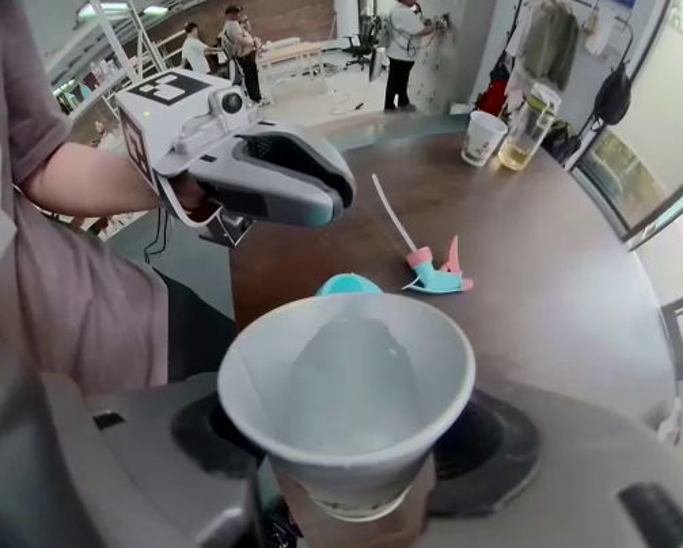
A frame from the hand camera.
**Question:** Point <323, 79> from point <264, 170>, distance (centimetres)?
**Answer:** 312.5 cm

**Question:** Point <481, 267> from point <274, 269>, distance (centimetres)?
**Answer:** 29.1 cm

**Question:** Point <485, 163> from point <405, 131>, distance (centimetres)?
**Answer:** 195.4 cm

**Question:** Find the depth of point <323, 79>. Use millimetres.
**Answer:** 2032 mm

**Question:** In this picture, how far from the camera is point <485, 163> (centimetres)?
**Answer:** 33.7 cm

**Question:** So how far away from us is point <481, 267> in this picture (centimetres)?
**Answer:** 25.3 cm

